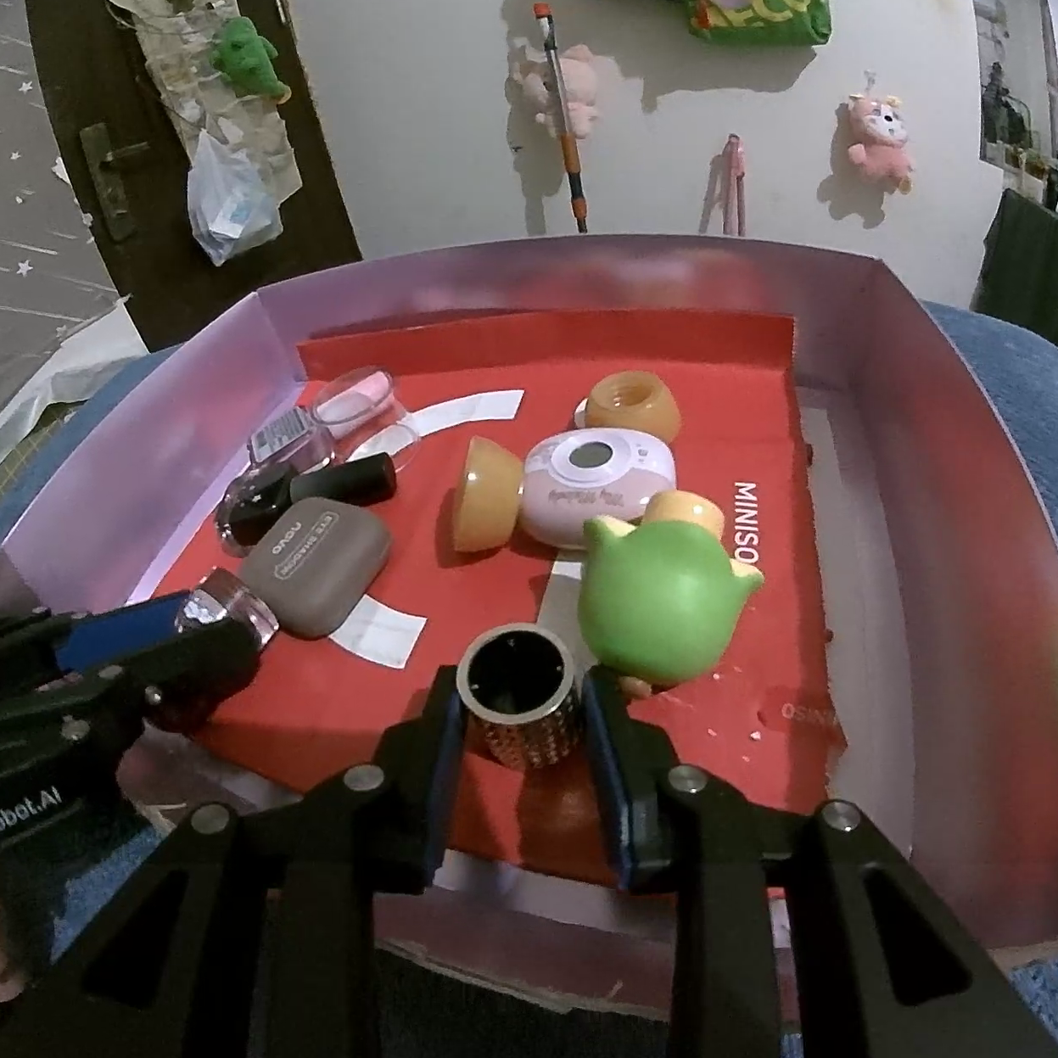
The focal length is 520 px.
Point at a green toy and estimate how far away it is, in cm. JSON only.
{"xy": [664, 595], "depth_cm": 11.0}
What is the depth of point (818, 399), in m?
0.194
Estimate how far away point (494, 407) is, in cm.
22.7
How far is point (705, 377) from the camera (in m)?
0.206
